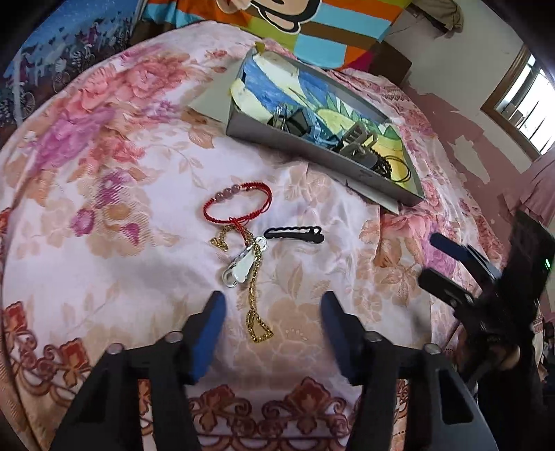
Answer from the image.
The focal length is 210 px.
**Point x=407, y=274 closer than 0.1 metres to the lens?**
no

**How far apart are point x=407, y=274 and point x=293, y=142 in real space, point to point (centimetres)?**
19.3 centimetres

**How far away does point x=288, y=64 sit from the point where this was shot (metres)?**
0.303 metres

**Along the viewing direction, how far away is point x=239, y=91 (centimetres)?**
19.4 centimetres

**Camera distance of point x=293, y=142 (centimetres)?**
21.4 centimetres

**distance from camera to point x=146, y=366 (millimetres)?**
61 millimetres

